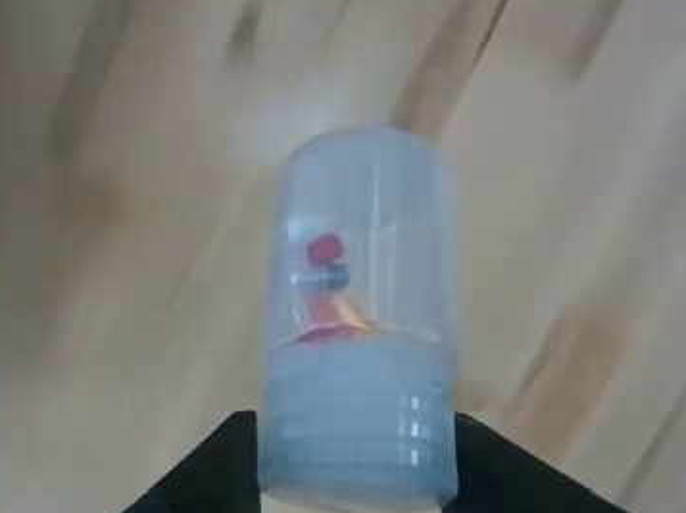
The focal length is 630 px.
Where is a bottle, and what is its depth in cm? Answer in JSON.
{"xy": [362, 316], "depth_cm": 8.9}
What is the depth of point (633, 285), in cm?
28.9
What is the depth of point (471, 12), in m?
0.237
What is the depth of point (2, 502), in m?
0.253
